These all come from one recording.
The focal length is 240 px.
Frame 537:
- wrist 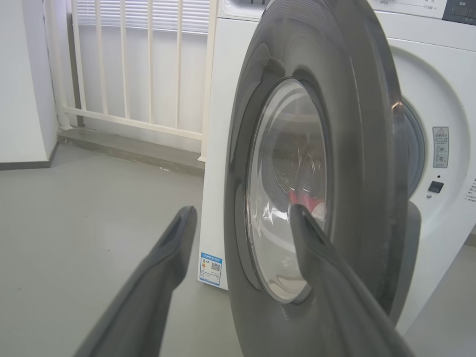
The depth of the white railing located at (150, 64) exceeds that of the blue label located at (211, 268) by 736 millimetres.
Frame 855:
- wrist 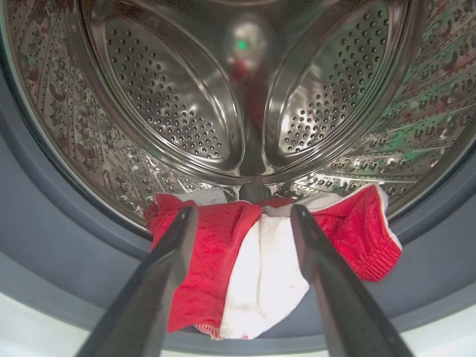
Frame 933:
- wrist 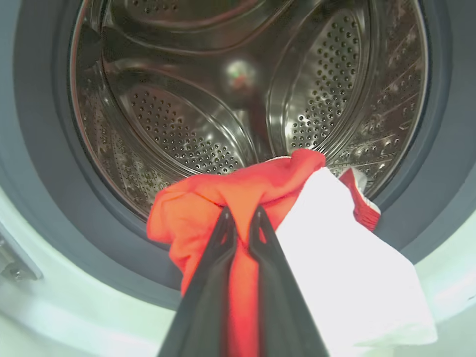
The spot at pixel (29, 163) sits 153 millimetres from the camera.
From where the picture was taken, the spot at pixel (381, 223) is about 207 millimetres away.
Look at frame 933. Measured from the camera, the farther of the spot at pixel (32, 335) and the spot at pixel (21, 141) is the spot at pixel (32, 335).
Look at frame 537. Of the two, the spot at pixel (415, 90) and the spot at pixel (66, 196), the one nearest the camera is the spot at pixel (415, 90).
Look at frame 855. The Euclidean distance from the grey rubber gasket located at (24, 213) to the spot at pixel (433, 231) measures 252 millimetres.
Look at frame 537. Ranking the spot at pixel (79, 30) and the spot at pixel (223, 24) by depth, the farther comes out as the spot at pixel (79, 30).
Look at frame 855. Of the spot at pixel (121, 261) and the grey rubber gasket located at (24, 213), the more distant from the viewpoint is the spot at pixel (121, 261).
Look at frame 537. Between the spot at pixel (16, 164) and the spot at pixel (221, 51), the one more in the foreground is the spot at pixel (221, 51).
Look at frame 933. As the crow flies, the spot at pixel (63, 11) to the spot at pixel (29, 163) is 103 millimetres.
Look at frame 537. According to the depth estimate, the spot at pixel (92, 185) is 1310 millimetres from the camera.
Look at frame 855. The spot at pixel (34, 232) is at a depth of 144 millimetres.
